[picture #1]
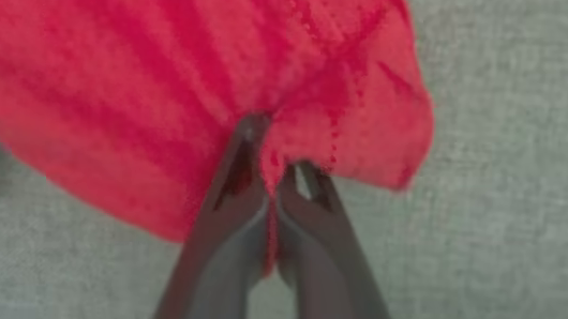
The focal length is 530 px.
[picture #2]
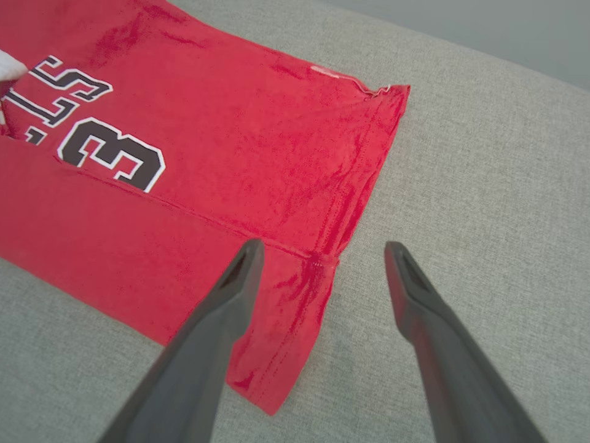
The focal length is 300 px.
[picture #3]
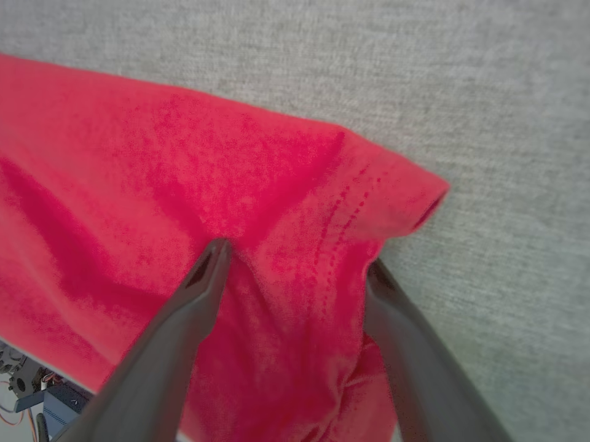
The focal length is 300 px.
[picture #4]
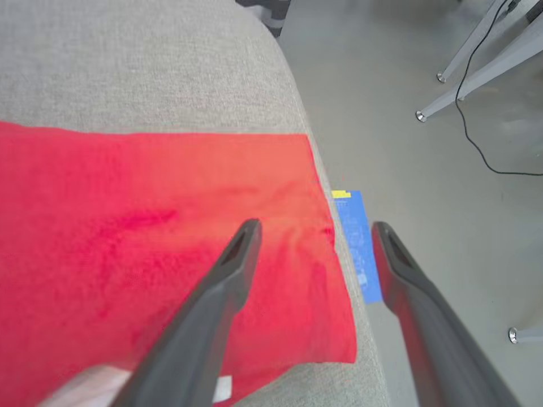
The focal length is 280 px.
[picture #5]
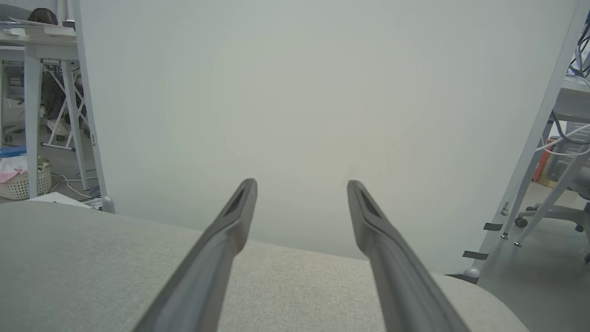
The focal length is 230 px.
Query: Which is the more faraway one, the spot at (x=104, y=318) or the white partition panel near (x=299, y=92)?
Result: The white partition panel near (x=299, y=92)
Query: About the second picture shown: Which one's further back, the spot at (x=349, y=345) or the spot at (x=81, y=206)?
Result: The spot at (x=81, y=206)
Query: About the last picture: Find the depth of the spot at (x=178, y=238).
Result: 42.7 cm
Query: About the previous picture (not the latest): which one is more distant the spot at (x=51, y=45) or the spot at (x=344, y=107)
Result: The spot at (x=344, y=107)
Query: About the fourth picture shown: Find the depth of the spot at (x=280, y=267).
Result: 17.9 cm
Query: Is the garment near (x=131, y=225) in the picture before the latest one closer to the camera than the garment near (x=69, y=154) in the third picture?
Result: No
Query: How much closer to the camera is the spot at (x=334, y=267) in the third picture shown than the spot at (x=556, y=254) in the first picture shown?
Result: 2.1 cm
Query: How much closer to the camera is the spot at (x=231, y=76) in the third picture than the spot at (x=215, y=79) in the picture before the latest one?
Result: 13.6 cm
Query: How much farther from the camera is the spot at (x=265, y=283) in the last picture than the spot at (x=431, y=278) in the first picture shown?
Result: 22.1 cm
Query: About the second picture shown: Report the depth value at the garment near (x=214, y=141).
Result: 23.4 cm
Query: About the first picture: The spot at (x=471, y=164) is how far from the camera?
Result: 11.0 cm
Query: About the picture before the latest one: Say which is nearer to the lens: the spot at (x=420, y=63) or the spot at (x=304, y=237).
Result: The spot at (x=304, y=237)
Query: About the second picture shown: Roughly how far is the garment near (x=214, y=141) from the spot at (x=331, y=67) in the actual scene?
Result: 12.6 cm
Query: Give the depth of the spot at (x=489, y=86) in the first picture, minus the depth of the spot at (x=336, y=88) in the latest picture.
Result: -43.4 cm
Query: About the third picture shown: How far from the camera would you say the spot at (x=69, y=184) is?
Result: 11.6 cm
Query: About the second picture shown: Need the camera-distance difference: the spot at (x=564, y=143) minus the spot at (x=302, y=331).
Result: 5.2 cm
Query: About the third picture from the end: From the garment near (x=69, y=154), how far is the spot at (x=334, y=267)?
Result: 10.8 cm
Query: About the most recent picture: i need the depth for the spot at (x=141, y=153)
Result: 69.4 cm
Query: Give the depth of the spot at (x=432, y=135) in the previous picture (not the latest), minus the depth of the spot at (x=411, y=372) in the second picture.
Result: 71.6 cm
